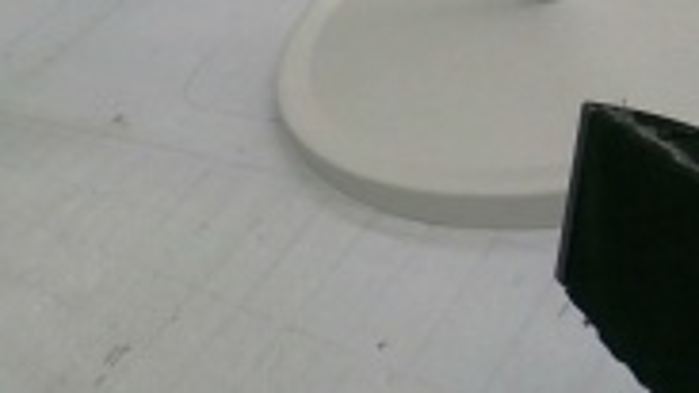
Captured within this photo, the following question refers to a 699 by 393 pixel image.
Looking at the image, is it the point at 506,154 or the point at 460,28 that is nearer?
the point at 506,154

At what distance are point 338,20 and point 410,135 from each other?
94mm

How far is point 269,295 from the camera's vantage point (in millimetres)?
249

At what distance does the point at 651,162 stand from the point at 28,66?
427mm

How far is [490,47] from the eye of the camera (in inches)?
11.31

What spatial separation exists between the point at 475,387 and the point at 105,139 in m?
0.213

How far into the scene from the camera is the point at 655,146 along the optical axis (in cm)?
9.0

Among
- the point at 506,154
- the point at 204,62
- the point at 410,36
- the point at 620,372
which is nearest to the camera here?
the point at 620,372

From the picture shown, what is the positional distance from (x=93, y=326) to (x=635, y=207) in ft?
0.685

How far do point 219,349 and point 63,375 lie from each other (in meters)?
0.054

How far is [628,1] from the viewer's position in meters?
0.281

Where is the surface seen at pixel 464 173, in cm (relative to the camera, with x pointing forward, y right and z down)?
(24.4, 3.0, -0.7)

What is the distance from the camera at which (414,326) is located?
8.86 inches

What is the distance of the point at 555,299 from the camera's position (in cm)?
21.8

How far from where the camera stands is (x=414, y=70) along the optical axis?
292 millimetres

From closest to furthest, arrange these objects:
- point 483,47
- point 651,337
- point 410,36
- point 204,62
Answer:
1. point 651,337
2. point 483,47
3. point 410,36
4. point 204,62

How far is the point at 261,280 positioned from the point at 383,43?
0.351ft

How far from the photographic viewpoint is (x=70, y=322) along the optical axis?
0.884 feet

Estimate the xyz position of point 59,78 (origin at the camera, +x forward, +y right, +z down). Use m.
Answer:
(0.424, -0.155, -0.063)

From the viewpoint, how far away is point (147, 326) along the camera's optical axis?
0.256m

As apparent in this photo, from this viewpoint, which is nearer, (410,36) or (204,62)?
(410,36)

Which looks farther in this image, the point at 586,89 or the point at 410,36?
the point at 410,36

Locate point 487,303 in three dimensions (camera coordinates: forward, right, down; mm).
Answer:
(223, 33, 26)
